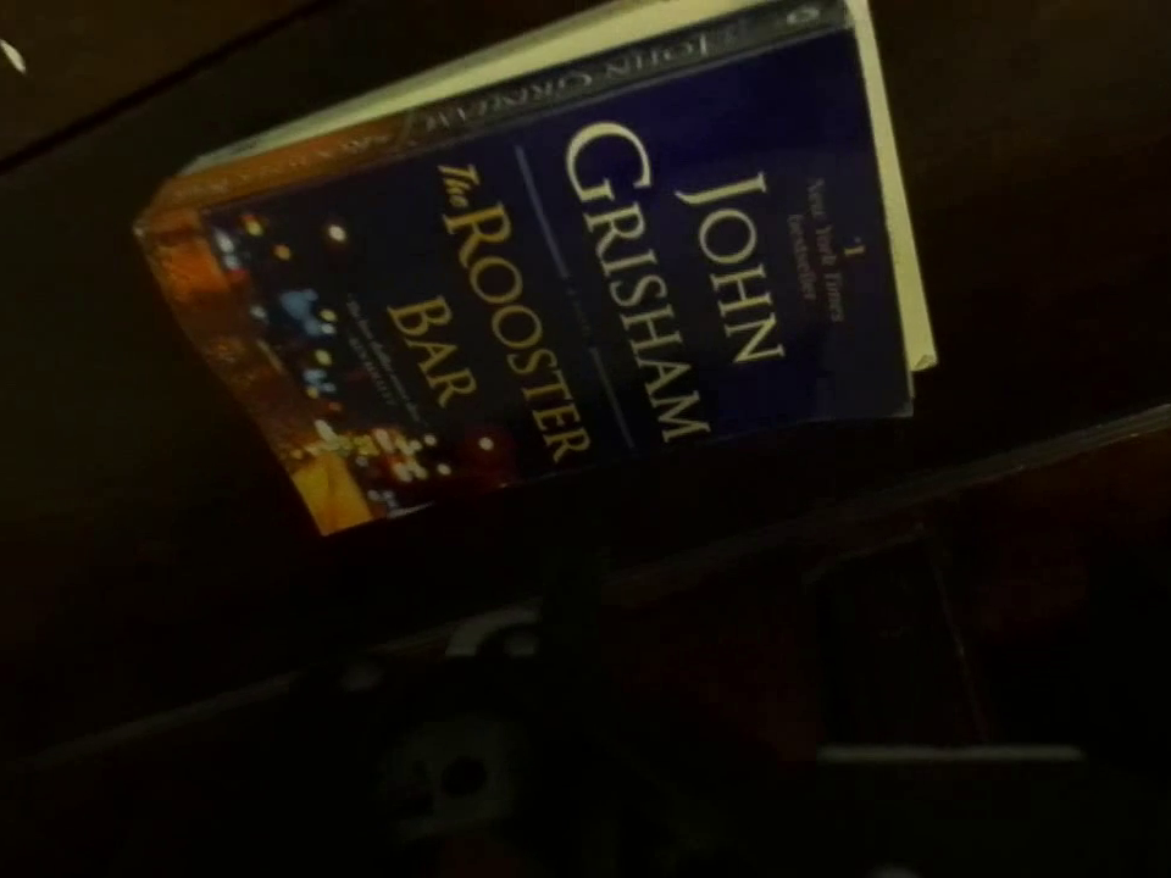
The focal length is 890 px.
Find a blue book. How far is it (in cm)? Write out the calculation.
Pixel: (551, 266)
Endpoints: (488, 50), (574, 468)
Span in pixels = √((574 - 488)² + (468 - 50)²) = 427 px
Real span ≈ 12.5 cm
Depth = focal length · real span / span in pixels = 890 · 12.5 / 427 = 26.1 cm
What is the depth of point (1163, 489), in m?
0.344
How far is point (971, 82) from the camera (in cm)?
26.1
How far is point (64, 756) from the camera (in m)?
0.447
